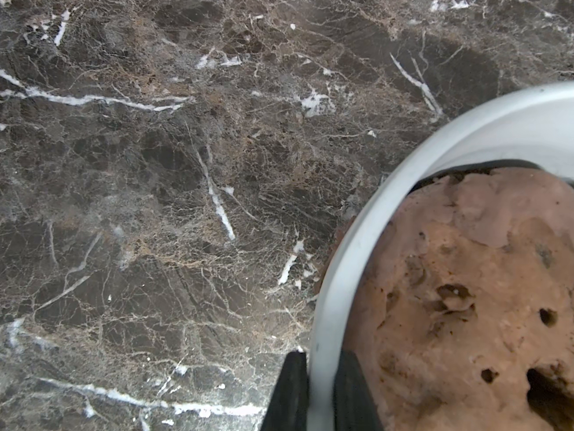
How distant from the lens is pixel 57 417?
0.250m

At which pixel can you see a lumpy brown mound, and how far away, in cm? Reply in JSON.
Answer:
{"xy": [525, 329], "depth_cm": 10.2}

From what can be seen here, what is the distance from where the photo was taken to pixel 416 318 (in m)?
0.113

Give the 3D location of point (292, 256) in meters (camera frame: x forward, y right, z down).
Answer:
(0.258, 0.006, 0.032)

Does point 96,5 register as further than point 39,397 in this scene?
Yes

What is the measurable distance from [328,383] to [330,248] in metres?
0.175

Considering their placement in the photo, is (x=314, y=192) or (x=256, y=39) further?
(x=256, y=39)

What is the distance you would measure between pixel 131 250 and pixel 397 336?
0.758ft

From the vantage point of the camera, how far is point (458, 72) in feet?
0.905

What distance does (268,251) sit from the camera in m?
0.260

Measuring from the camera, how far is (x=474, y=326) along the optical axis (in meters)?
0.106

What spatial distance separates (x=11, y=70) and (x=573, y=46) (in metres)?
0.568

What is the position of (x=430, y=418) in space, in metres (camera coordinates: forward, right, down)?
(0.106, 0.052, 0.069)

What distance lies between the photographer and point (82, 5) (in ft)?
1.041

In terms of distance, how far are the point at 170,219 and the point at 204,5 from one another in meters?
0.209

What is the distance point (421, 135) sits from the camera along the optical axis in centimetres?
26.8

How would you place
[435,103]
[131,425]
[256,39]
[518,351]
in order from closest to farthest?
[518,351]
[131,425]
[435,103]
[256,39]

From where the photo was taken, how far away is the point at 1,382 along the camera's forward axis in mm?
258
